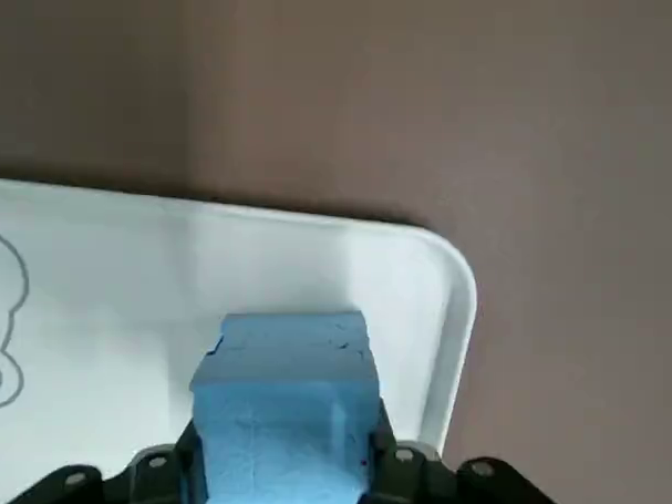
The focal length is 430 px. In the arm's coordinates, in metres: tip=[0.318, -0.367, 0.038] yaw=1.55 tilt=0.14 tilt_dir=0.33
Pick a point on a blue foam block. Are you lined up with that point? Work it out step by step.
Blue foam block: at (288, 382)
Where the gripper would land: (295, 417)
Gap right in the image ≈ -0.002 m
Gap up in the image ≈ 0.027 m
Image right, in the arm's axes = (cos(yaw), sin(yaw)) = (cos(1.55), sin(1.55)) = (0.021, 1.000)
Image up, in the arm's axes = (-sin(yaw), cos(yaw)) = (-1.000, 0.021)
Move = gap right * image right + gap up * image up = -0.002 * (0.021, 1.000) + 0.027 * (-1.000, 0.021) = (-0.027, -0.001) m
Target = tip + move = (0.318, -0.367) + (-0.027, -0.001) = (0.291, -0.368) m
Distance to move = sqrt((-0.027)^2 + (-0.001)^2) = 0.027 m
Lined up (within 0.02 m)? 0.027 >= 0.02, so no
